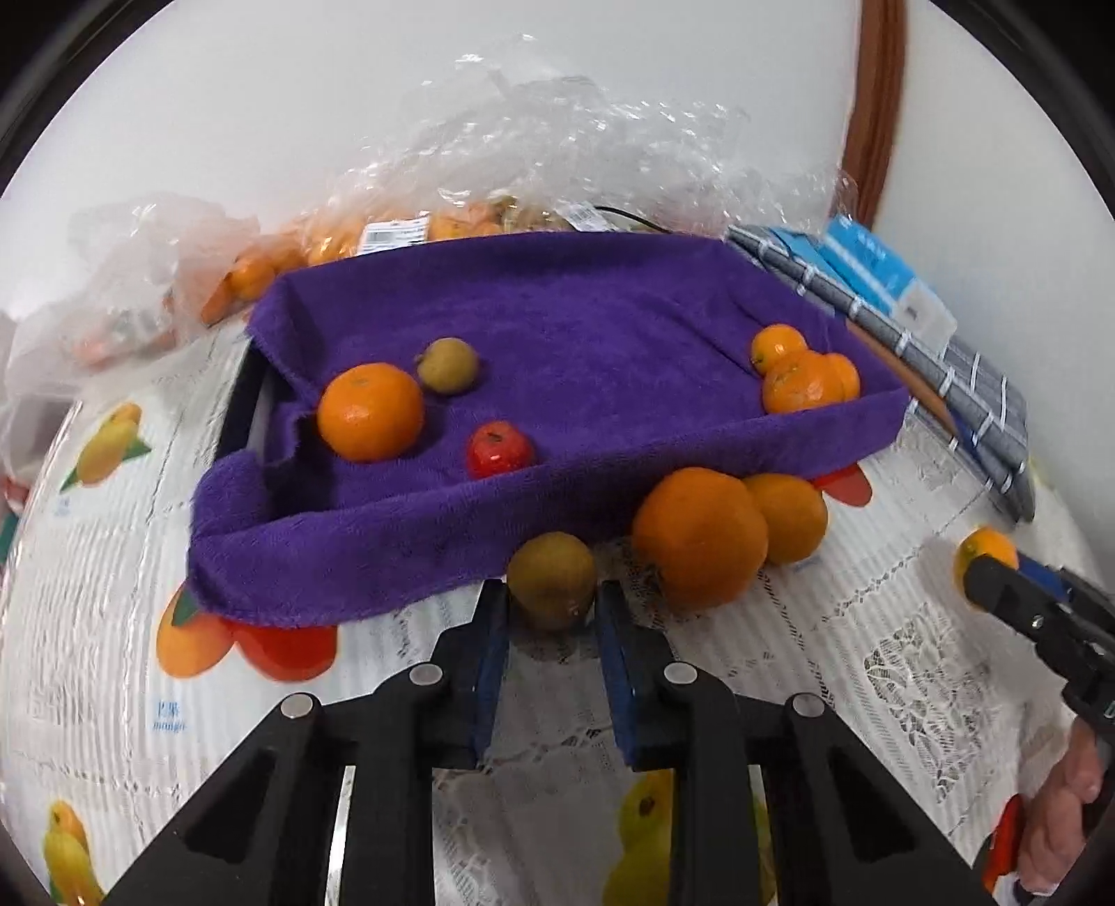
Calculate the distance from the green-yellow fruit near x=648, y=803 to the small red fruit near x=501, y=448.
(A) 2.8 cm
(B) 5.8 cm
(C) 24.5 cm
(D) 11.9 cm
(D)
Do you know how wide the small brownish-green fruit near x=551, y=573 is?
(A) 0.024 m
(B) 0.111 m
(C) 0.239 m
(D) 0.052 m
(A)
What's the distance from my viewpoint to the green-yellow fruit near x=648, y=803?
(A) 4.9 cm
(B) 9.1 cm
(B)
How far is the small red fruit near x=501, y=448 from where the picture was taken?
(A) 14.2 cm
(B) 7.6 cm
(A)
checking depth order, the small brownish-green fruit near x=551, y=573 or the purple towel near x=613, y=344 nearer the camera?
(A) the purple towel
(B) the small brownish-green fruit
(B)
